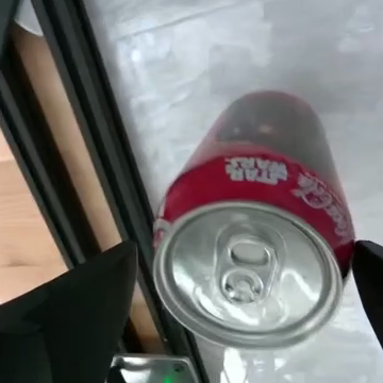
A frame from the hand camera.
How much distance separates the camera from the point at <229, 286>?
9.7 cm
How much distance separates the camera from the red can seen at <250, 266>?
9.3 cm
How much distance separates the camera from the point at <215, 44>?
19.1 cm
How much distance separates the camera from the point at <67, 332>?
6.7 cm
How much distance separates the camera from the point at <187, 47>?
19.6 cm
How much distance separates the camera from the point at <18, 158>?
24.5 cm
